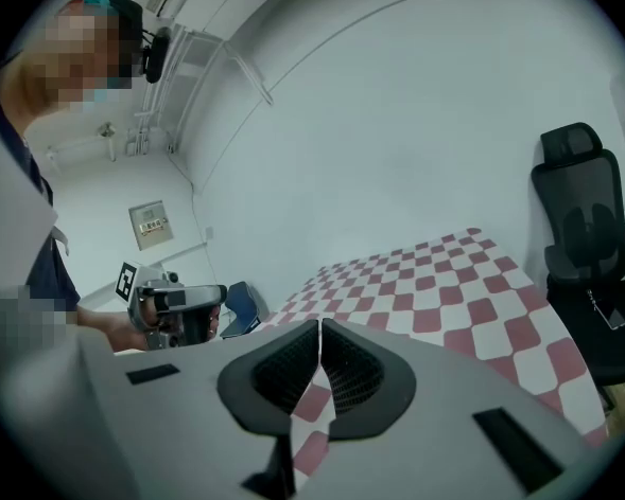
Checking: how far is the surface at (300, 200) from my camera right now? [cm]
107.3 centimetres
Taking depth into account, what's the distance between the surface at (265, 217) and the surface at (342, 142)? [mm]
860 millimetres
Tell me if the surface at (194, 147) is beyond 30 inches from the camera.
yes
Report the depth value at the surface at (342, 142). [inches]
30.5 inches
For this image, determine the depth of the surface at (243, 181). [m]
1.333 metres
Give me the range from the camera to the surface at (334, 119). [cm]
73.6 centimetres
